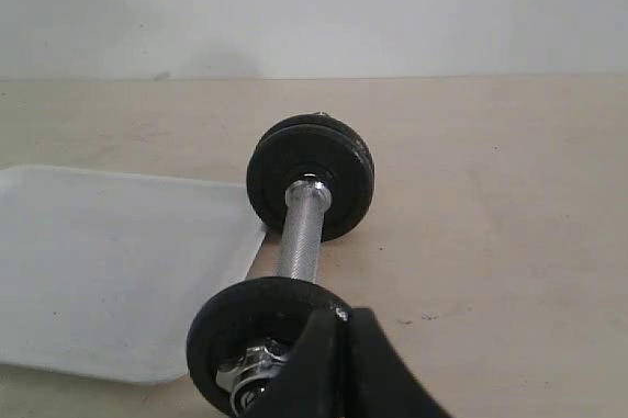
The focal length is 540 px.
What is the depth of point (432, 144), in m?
0.533
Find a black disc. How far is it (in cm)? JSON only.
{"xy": [309, 144], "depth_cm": 37.2}
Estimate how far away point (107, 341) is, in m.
0.339
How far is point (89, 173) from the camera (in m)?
0.486
